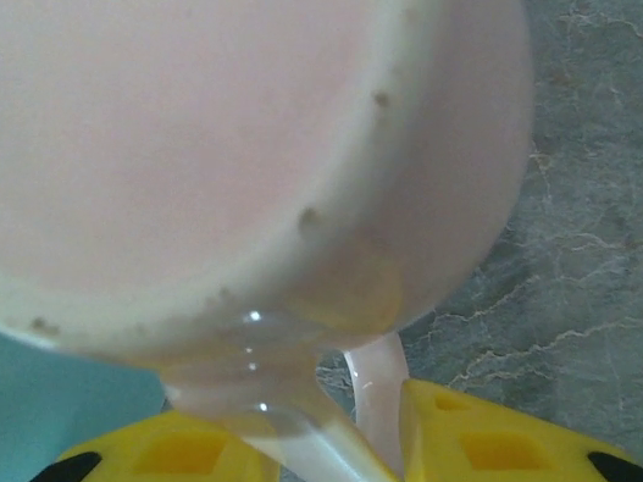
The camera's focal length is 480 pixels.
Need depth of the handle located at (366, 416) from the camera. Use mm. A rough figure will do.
128mm.
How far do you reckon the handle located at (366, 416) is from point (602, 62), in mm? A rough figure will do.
110mm.
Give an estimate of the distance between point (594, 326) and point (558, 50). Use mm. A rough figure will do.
71mm.
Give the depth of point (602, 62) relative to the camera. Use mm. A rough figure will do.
115mm.
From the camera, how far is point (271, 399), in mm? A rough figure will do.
59mm.
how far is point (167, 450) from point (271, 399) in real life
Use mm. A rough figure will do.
24mm.
